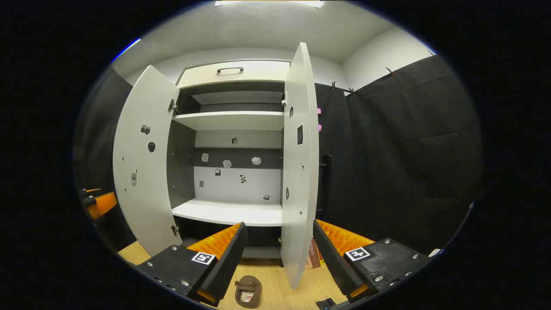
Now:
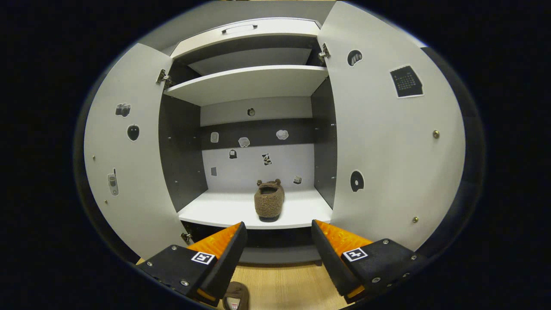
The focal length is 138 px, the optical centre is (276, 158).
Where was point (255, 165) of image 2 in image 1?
[233, 183]
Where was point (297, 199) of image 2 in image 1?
[265, 210]
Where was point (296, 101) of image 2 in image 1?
[269, 134]
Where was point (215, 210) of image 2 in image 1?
[203, 210]
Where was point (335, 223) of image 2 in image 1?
[285, 220]
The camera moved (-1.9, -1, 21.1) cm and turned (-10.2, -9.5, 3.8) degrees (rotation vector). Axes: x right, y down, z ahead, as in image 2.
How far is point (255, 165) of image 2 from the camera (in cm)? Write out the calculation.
Match in image 1: (233, 183)
Lens distortion: small
With the camera's turn undone = (233, 183) rotated by (10.2, 9.5, -3.8) degrees = (258, 160)
Shift in y = 160 − 165 = -5 px, too small to triangulate
Depth ≈ 61.0 cm
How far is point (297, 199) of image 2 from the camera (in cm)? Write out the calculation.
Match in image 1: (265, 210)
Lens distortion: too large to triangulate
Depth ≈ 48.6 cm
